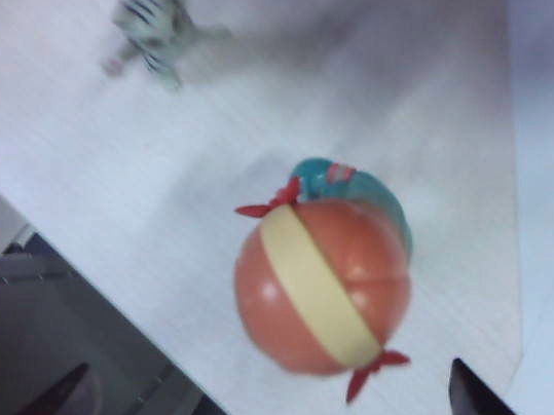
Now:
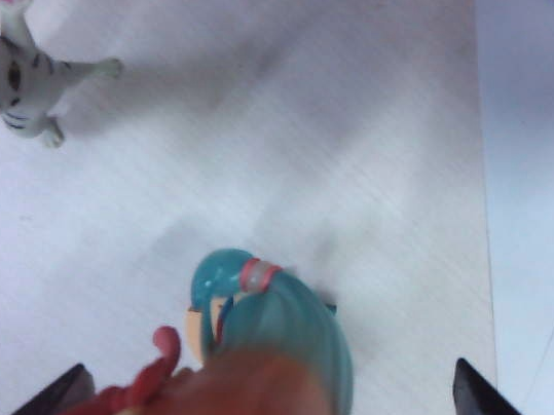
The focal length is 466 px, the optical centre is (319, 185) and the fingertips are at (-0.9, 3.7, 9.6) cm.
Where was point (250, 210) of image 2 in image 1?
[322, 145]
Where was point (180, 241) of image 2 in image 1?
[267, 168]
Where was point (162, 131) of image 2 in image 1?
[257, 83]
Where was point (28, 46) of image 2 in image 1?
[182, 5]
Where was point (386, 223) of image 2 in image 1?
[432, 160]
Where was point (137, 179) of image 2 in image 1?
[236, 118]
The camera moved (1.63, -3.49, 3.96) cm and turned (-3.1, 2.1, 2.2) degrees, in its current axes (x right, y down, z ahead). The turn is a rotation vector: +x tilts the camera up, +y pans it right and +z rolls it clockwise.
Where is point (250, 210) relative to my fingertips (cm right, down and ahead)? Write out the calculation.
Match in image 1: (322, 145)
Lens distortion: small
With the camera's turn undone = (322, 145) rotated by (3.1, -2.1, -2.2) degrees = (303, 120)
Disparity in y = 120 - 210 = -90 px
Pixels from centre = 120 - 185 = -65 px
Depth = (focal length × move down - pixels from centre × move ahead) / disparity = (466 × (-3.49) - (-65) × 3.96) / (-90) = (-1626.34 - (-257.4)) / (-90) = -1368.94 / (-90) = 15.2 cm
Right of the camera = (x - centre x) × depth / focal length = (250 - 319) × 15.2 / 466 = -2.3 cm
Down from the camera = (y - centre y) × depth / focal length = (210 - 185) × 15.2 / 466 = 0.8 cm
Offset = (right, down, depth) - fingertips = (-2.3, 0.8, 15.2) - (-0.9, 3.7, 9.6) = (-1.4, -2.9, 5.6) cm
Would the fingertips close on that exact spot? no
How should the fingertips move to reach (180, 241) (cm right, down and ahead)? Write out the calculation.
Match in image 1: (267, 168)
Lens distortion: small
With the camera's turn undone = (267, 168) rotated by (3.1, -2.1, -2.2) degrees = (248, 145)
Disparity in y = 145 - 241 = -96 px
Pixels from centre = 145 - 185 = -40 px
Depth = (focal length × move down - pixels from centre × move ahead) / disparity = (466 × (-3.49) - (-40) × 3.96) / (-96) = (-1626.34 - (-158.4)) / (-96) = -1467.94 / (-96) = 15.3 cm
Right of the camera = (x - centre x) × depth / focal length = (180 - 319) × 15.3 / 466 = -4.6 cm
Down from the camera = (y - centre y) × depth / focal length = (241 - 185) × 15.3 / 466 = 1.8 cm
Offset = (right, down, depth) - fingertips = (-4.6, 1.8, 15.3) - (-0.9, 3.7, 9.6) = (-3.7, -1.9, 5.7) cm
Would the fingertips close on that exact spot? no
